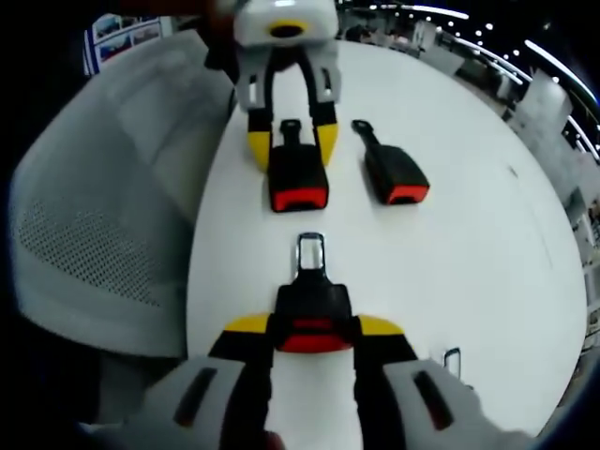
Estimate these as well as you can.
Could you estimate how far the surface at (300, 342) is from the camera? Answer in a sentence.
The image puts the surface at (300, 342) at a depth of 105 mm.
what's the real distance the surface at (341, 99) to the surface at (299, 337)
Reply in plain English.
Straight-line distance, the surface at (341, 99) to the surface at (299, 337): 364 mm.
delta depth the surface at (382, 212) vs the surface at (342, 269)? Answer in a sentence.
Subtracting the depth of the surface at (342, 269) from that of the surface at (382, 212) gives 27 mm.
closer to camera: the surface at (275, 192) or the surface at (299, 337)? Answer in a sentence.
Out of the surface at (275, 192) and the surface at (299, 337), closest to the camera is the surface at (299, 337).
Find the depth of the surface at (455, 282). Tell me briefly.
The surface at (455, 282) is at a depth of 144 mm.
Distance of the surface at (455, 282) relative to the surface at (275, 192)? Answer in a sentence.
The actual distance between the surface at (275, 192) and the surface at (455, 282) is close to 183 mm.
Depth to the surface at (341, 99), please. Answer in a sentence.
Seen from the camera, the surface at (341, 99) lies at a depth of 301 mm.
